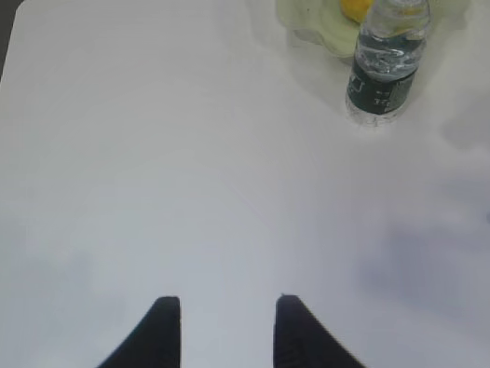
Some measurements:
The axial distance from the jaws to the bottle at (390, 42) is 317 millimetres.
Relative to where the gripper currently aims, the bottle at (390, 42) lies 142 millimetres to the right and 63 millimetres up.
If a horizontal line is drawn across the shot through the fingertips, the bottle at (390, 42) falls above it.
